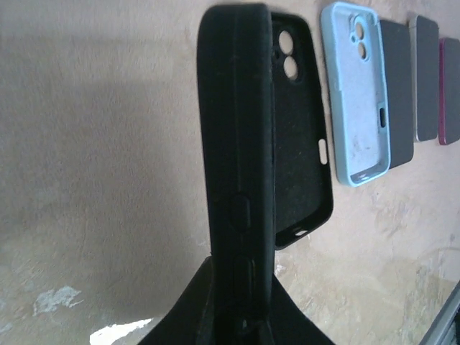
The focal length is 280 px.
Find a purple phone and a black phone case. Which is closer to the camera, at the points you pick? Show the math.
Purple phone: pixel (449, 46), depth: about 38.3 cm
Black phone case: pixel (395, 34), depth: about 28.0 cm
Comparison: 28.0 < 38.3
Answer: black phone case
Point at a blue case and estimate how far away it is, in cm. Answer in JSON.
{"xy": [352, 34], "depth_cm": 24.6}
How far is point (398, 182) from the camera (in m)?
0.317
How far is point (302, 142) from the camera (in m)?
0.206
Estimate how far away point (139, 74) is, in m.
0.137
